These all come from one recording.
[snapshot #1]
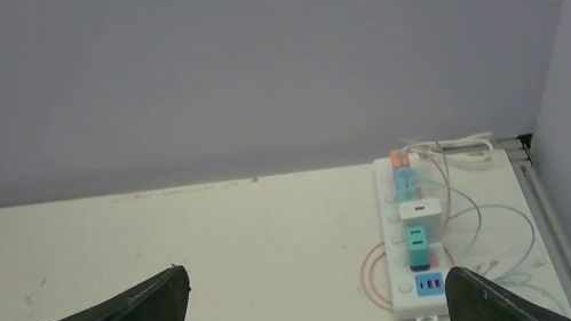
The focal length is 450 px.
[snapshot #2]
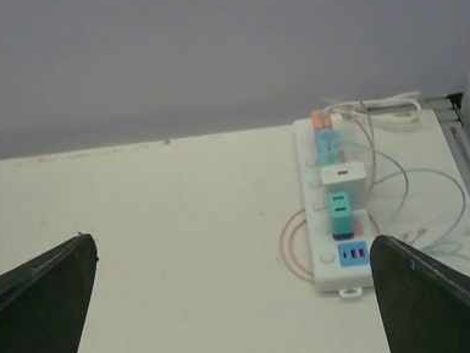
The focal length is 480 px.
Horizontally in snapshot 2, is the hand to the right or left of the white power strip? Left
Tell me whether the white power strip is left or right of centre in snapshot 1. Right
